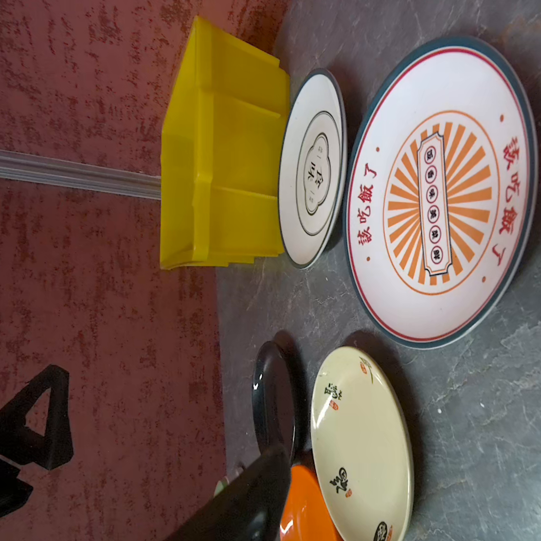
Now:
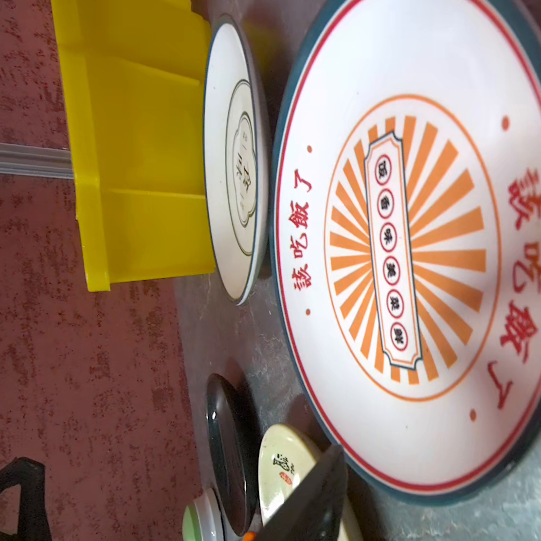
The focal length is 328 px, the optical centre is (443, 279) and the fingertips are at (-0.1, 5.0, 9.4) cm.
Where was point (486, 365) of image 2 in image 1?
[491, 249]
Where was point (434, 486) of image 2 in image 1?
[460, 327]
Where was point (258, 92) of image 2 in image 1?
[342, 115]
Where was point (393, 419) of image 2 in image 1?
[431, 308]
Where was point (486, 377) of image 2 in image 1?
[491, 254]
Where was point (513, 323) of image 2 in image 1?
[506, 218]
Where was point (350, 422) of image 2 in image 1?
[401, 321]
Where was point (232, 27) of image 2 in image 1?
[324, 75]
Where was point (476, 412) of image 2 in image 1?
[485, 276]
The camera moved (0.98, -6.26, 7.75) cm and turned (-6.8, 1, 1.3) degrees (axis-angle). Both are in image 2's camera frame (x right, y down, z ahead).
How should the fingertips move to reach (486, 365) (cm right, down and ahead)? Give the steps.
Match in image 1: (491, 249)
Lens distortion: small
Without the rotation = (491, 249) rotated by (6.8, -1, -1.3) degrees = (485, 208)
Disparity in y = 208 - 365 = -157 px
Pixels from centre = 208 - 279 = -71 px
Depth = (focal length · move down - pixels from centre · move ahead) / disparity = (328 · (-6.26) - (-71) · 7.75) / (-157) = (-2053.28 - (-550.25)) / (-157) = -1503.03 / (-157) = 9.6 cm
Right of the camera ≈ 1.3 cm
Down from the camera ≈ 2.3 cm
From the fingertips = (right, down, depth) - fingertips = (1.3, 2.3, 9.6) - (-0.1, 5.0, 9.4) = (1.4, -2.7, 0.2) cm
If I closed now, would that point be between the fingertips? no
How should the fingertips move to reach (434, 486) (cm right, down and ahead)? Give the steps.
Match in image 1: (460, 327)
Lens distortion: small
Without the rotation = (460, 327) rotated by (6.8, -1, -1.3) degrees = (455, 287)
Disparity in y = 287 - 486 = -199 px
Pixels from centre = 287 - 279 = 8 px
Depth = (focal length · move down - pixels from centre · move ahead) / disparity = (328 · (-6.26) - 8 · 7.75) / (-199) = (-2053.28 - 62) / (-199) = -2115.28 / (-199) = 10.6 cm
Right of the camera ≈ -0.3 cm
Down from the camera ≈ 6.3 cm
From the fingertips = (right, down, depth) - fingertips = (-0.3, 6.3, 10.6) - (-0.1, 5.0, 9.4) = (-0.2, 1.3, 1.2) cm
If I closed now, would that point be between the fingertips? maybe
